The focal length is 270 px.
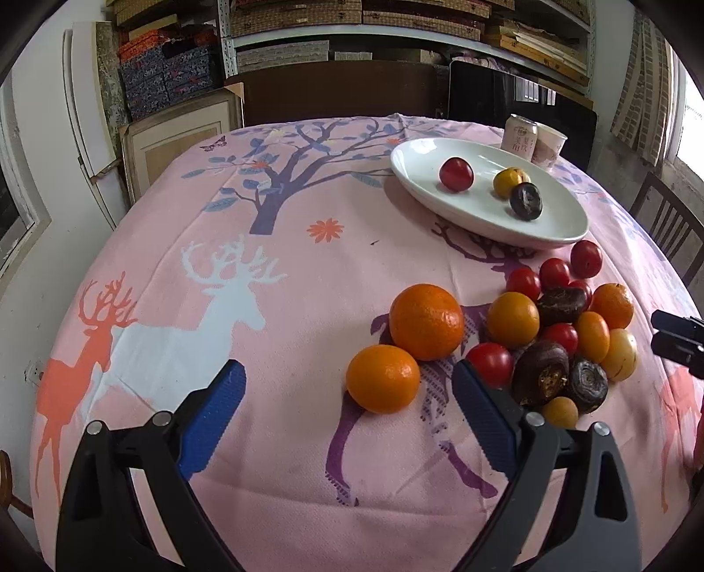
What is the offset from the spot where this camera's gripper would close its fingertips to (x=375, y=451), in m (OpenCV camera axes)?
(0.014, 0.049, -0.008)

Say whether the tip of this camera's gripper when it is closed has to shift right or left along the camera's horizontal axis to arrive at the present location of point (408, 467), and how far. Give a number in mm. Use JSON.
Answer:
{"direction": "right", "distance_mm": 31}

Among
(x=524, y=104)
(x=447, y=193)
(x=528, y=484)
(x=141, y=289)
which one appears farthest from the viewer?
(x=524, y=104)

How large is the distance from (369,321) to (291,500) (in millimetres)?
120

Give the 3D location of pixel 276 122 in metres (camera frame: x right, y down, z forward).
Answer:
(-0.301, -0.701, 0.946)

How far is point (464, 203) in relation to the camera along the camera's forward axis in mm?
266

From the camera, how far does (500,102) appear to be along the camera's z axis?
5.873ft

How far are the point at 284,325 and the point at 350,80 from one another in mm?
1112

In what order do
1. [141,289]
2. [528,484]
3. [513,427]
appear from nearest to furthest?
1. [528,484]
2. [513,427]
3. [141,289]

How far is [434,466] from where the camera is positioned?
0.115 meters

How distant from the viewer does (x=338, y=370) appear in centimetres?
15.4

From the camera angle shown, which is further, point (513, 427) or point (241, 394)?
point (241, 394)

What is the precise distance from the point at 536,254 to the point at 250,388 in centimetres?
27.0

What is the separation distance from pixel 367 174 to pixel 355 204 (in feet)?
0.261

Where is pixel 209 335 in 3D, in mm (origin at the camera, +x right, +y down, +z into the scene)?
(-94, 31, 165)

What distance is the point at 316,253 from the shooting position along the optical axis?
219mm

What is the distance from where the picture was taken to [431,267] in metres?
0.208

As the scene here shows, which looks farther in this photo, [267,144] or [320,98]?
[320,98]

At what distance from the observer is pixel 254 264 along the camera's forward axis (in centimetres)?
21.2

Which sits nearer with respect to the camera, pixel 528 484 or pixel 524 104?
pixel 528 484

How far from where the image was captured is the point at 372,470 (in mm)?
115

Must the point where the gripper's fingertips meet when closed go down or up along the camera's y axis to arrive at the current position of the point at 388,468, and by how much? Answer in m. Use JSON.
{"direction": "down", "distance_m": 0.056}

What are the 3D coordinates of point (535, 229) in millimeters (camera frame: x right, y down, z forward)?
(203, -65, 238)

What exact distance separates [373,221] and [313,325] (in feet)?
0.402

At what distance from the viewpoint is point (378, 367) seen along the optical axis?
0.400ft

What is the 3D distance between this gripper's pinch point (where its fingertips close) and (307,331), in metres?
0.050

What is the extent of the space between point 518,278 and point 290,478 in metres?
0.195
